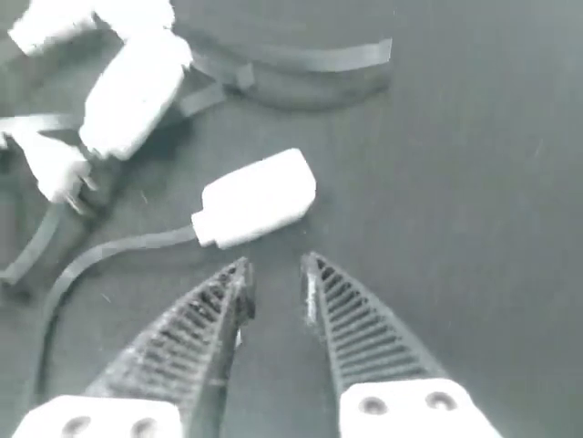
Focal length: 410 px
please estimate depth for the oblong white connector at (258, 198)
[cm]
About 18.3 cm from the camera.
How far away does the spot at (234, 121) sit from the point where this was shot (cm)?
Roughly 22.9 cm from the viewpoint.
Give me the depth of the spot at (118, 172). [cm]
Its depth is about 20.5 cm.
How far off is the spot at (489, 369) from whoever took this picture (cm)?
Looks like 20.2 cm.
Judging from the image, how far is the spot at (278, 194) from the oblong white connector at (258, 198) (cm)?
Somewhere around 0.9 cm.
